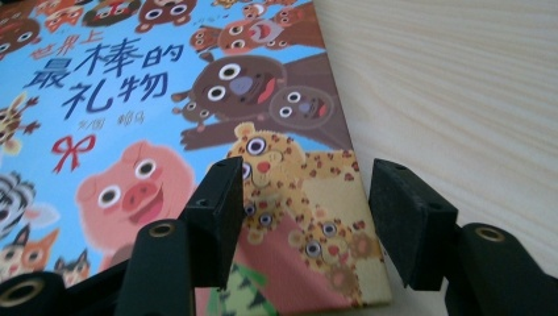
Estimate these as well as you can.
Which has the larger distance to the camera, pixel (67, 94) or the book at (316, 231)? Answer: pixel (67, 94)
